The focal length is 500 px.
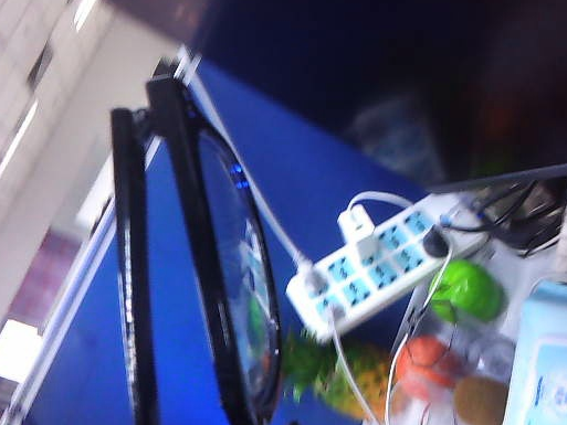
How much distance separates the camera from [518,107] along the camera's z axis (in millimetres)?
304

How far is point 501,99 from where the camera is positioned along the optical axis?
0.991 ft

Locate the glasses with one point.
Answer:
[206, 266]

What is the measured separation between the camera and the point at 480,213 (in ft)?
2.057

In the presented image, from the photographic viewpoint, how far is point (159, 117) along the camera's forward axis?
9.3 cm

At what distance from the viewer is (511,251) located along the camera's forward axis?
621 millimetres

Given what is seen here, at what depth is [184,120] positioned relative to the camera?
92 millimetres

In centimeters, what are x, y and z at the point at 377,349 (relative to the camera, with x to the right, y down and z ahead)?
(13.1, 19.2, 69.0)

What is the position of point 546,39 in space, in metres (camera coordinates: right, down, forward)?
(0.125, -0.083, 0.237)

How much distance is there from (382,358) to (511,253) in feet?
0.721

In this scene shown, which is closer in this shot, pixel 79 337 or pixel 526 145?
pixel 526 145

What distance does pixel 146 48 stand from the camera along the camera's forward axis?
610.3cm

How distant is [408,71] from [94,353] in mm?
511

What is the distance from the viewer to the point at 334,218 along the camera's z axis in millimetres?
734

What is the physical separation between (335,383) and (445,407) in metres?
0.150

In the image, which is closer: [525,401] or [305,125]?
[525,401]

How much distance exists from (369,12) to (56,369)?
1.800 ft

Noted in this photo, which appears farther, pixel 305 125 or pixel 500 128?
pixel 305 125
